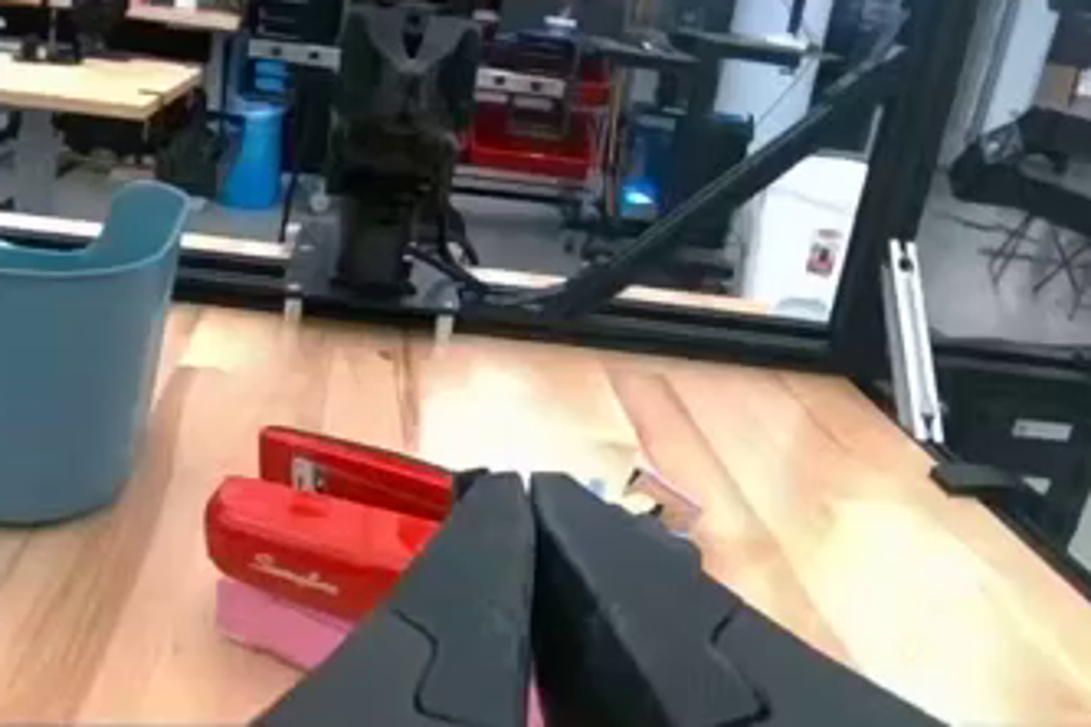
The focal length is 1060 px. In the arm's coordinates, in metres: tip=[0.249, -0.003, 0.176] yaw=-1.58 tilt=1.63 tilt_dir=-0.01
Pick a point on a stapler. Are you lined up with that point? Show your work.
Stapler: at (319, 525)
Going straight down, the gripper lands: below the image
Offset right in the image ≈ -0.033 m
Offset up in the image ≈ 0.228 m
Image right, in the arm's axes = (cos(yaw), sin(yaw)) = (cos(-1.58), sin(-1.58)) = (-0.009, -1.000)
Image up, in the arm's axes = (-sin(yaw), cos(yaw)) = (1.000, -0.009)
Move = offset right * image right + offset up * image up = -0.033 * (-0.009, -1.000) + 0.228 * (1.000, -0.009) = (0.228, 0.031) m
Target = tip + move = (0.249, -0.003) + (0.228, 0.031) = (0.477, 0.028) m
Length of the move = sqrt(0.228^2 + 0.031^2) = 0.230 m
Lined up (within 0.02 m)? 0.230 >= 0.02, so no
